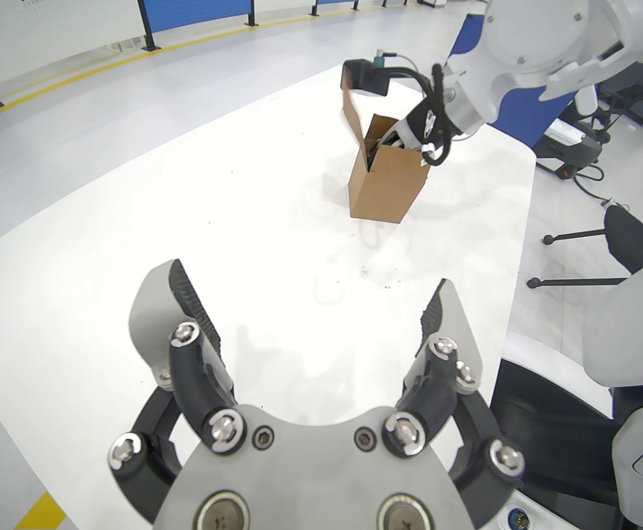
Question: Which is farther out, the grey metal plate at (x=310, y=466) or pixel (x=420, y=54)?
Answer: pixel (x=420, y=54)

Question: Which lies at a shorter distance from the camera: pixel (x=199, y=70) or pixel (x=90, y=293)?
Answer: pixel (x=90, y=293)

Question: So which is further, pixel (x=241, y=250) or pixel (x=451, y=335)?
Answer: pixel (x=241, y=250)

